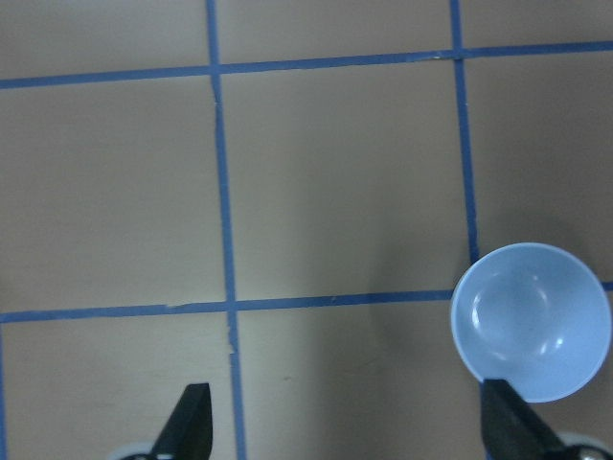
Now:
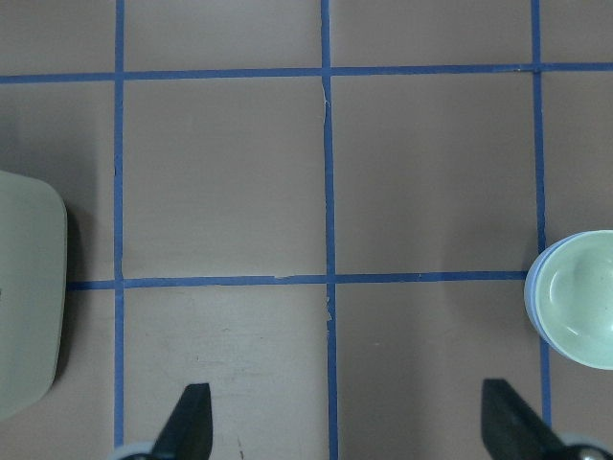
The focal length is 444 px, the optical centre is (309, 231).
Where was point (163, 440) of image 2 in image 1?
on the gripper
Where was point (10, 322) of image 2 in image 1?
out of view
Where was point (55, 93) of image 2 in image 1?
out of view
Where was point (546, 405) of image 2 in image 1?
hidden
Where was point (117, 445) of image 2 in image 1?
out of view
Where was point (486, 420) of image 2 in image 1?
on the gripper
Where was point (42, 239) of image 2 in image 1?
out of view
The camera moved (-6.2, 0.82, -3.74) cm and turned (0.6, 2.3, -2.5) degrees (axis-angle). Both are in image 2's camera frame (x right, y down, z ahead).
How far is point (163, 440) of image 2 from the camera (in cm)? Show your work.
In image 1: it moves with the camera, so can't triangulate
Estimated depth ≈ 11.2 cm
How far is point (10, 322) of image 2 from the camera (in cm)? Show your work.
In image 1: out of view, so can't triangulate
Estimated depth ≈ 40.4 cm
